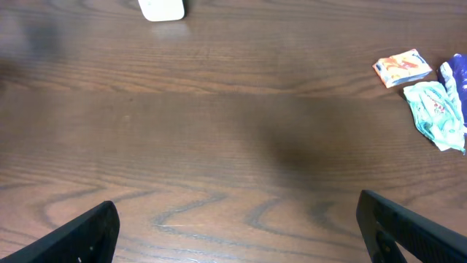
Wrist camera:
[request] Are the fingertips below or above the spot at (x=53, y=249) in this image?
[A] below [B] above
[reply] [B] above
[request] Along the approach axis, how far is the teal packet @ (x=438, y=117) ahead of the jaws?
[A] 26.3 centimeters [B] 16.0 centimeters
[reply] [A] 26.3 centimeters
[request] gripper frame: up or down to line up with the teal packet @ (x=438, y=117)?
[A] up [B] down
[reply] [B] down
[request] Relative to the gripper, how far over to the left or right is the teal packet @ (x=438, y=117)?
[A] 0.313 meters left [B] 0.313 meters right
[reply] [B] 0.313 meters right
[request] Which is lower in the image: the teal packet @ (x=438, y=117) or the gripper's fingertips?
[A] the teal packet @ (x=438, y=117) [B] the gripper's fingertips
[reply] [B] the gripper's fingertips
